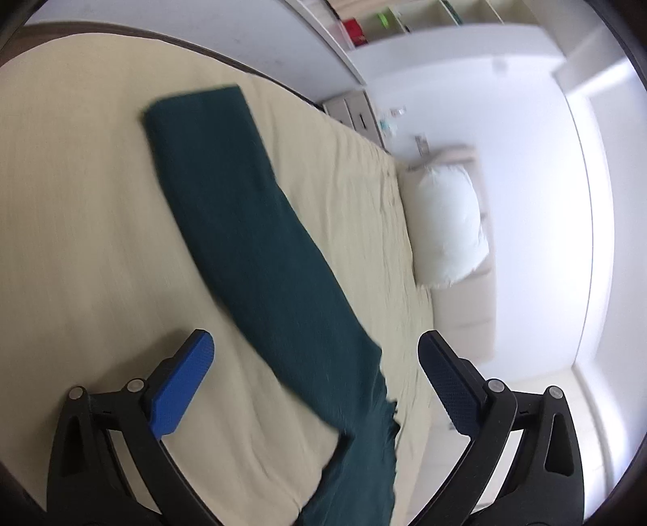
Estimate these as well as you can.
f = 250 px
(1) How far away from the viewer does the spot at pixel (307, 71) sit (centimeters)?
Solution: 126 centimeters.
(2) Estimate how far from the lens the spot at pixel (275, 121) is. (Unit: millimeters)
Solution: 218 millimeters.
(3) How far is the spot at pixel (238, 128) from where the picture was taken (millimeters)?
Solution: 154 millimeters.
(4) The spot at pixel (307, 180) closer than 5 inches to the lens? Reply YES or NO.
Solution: NO.
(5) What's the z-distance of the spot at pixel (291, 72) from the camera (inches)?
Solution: 49 inches.
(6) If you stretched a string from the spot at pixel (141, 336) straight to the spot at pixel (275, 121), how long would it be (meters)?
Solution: 0.22 meters.
